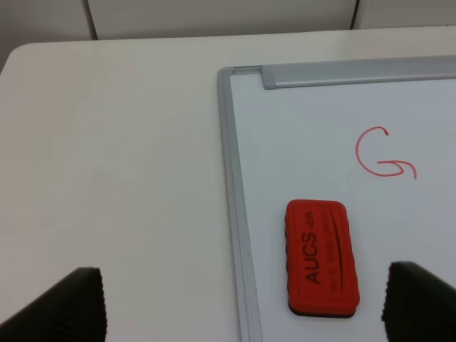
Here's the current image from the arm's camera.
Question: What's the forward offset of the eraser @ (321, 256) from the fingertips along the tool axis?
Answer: ~0.214 meters

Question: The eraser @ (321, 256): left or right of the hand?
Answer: right

